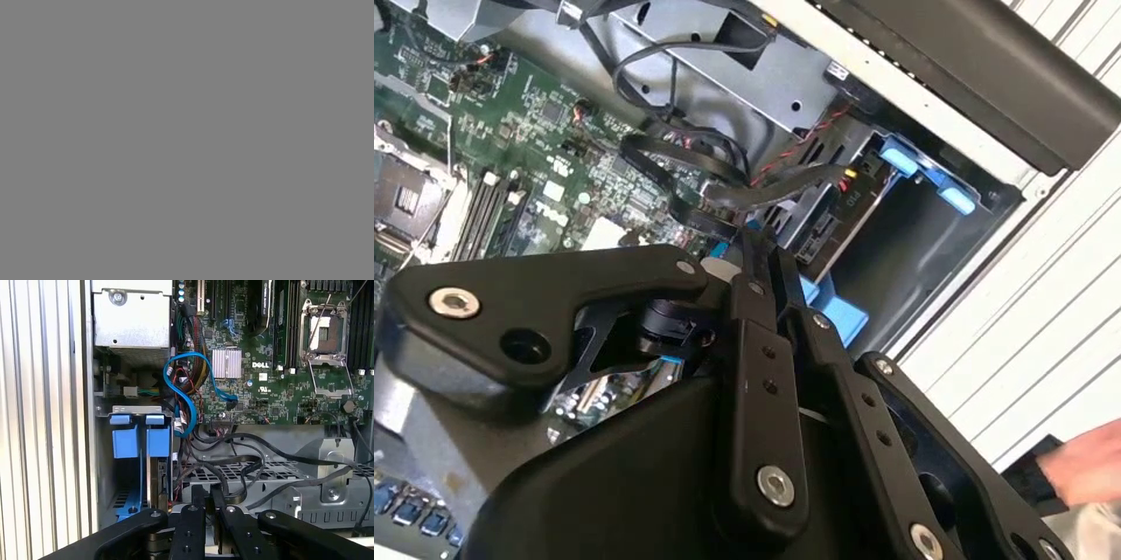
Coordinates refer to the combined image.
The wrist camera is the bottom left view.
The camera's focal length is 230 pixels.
Q: Give me the difference in range between the spot at (225, 340) and the spot at (85, 379), the first being farther.
[1] 0.079 m
[2] 0.151 m
A: 2
Q: Estimate the distance between the camera and the spot at (248, 402).
[1] 0.359 m
[2] 0.228 m
A: 1
Q: The spot at (302, 342) is how far from the camera?
[1] 0.116 m
[2] 0.203 m
[3] 0.355 m
[4] 0.623 m
A: 3
Q: Please give distance of the spot at (213, 291) from the spot at (302, 342).
[1] 0.031 m
[2] 0.054 m
[3] 0.157 m
[4] 0.092 m
A: 3
Q: Checking: how far is the spot at (32, 333) from my camera right now?
[1] 1.554 m
[2] 0.332 m
[3] 0.718 m
[4] 3.365 m
A: 2
